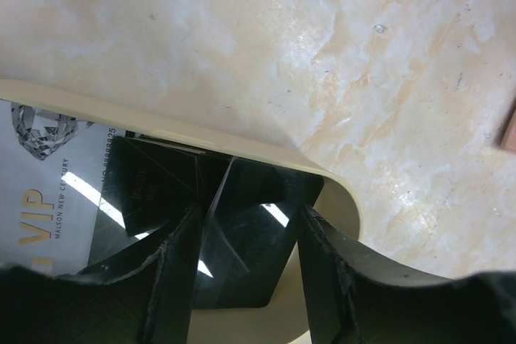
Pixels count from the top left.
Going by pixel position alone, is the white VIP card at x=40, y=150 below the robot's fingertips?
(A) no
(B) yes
(A)

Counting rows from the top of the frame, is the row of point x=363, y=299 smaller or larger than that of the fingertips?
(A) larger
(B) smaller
(A)

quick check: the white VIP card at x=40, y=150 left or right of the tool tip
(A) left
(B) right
(A)

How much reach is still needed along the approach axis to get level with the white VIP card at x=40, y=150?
0.8cm

